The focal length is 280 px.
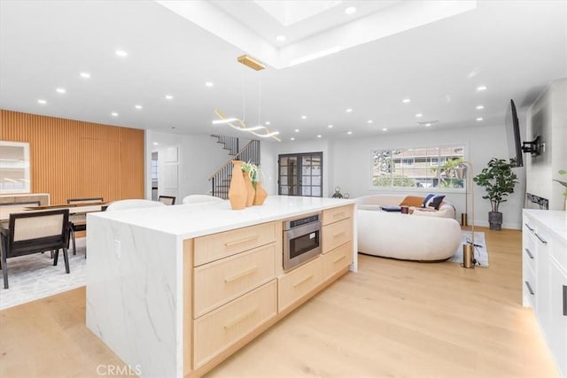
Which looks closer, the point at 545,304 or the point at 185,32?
the point at 545,304

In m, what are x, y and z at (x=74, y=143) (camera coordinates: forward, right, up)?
(6.04, -4.50, 0.97)

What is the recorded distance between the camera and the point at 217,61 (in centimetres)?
293

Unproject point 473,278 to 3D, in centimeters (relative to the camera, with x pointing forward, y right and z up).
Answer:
(319, 216, -102)

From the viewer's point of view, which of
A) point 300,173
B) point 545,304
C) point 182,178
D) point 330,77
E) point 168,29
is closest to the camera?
point 545,304

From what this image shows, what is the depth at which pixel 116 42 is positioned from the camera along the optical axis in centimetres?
249

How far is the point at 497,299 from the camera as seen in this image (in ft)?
8.65

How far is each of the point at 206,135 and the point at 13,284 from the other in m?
6.15

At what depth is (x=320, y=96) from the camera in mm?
4242

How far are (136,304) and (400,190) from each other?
7.60 meters

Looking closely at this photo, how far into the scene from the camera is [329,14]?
2.49m

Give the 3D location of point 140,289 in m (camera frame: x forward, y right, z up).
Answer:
(1.60, -0.82, -0.57)

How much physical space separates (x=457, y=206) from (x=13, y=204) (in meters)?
9.24

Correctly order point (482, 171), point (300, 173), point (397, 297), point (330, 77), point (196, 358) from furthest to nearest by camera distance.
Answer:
1. point (300, 173)
2. point (482, 171)
3. point (330, 77)
4. point (397, 297)
5. point (196, 358)

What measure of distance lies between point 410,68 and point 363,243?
7.83 feet

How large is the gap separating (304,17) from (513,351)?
120 inches

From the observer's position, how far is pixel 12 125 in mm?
5246

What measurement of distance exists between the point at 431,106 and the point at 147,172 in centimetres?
659

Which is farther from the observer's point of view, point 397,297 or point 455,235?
point 455,235

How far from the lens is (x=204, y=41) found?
2482 millimetres

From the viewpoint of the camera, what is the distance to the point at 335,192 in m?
9.09

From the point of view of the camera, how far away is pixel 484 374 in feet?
5.42

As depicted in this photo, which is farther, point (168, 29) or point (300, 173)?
point (300, 173)
